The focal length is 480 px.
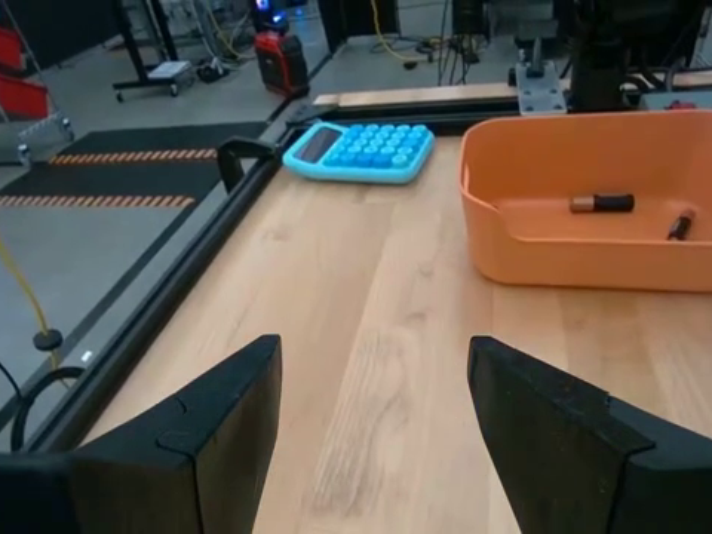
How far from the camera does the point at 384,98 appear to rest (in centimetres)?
71.4

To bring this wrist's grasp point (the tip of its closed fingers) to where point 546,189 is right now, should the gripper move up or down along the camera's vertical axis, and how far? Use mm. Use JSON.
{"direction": "up", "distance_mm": 90}

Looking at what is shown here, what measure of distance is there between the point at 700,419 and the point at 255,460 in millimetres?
280

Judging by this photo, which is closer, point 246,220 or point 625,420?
point 625,420

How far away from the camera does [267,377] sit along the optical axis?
0.09 metres

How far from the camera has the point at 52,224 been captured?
2349mm

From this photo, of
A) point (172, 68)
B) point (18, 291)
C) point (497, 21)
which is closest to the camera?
point (18, 291)

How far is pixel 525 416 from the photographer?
0.268 ft

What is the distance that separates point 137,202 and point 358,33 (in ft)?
7.64

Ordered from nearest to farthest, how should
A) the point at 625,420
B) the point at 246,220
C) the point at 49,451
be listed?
the point at 625,420
the point at 49,451
the point at 246,220

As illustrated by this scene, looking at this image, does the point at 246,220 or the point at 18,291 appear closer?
the point at 246,220

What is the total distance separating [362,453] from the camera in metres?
0.27

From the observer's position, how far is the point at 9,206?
2595 millimetres

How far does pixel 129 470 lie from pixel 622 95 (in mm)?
610

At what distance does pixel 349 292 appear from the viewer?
38.6 cm

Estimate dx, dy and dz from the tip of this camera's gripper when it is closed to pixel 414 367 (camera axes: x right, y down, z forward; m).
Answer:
(0.032, 0.046, 0.209)

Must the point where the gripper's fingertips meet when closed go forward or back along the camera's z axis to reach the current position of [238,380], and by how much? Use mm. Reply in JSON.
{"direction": "back", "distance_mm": 31}

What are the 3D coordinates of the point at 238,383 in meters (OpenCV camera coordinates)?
(-0.019, 0.019, 0.077)

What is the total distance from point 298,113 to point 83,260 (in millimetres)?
1776

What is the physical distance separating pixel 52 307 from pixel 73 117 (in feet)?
8.25

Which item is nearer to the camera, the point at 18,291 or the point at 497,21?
the point at 18,291

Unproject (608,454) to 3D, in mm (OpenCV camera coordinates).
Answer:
(32, 24, 62)

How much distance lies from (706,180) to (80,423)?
491 millimetres

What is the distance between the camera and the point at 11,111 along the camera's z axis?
295.9cm

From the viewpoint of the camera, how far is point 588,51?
0.51 m

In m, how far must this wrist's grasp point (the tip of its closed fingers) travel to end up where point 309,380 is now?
0.22

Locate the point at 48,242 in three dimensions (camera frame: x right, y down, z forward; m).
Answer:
(-1.459, -0.116, 2.217)
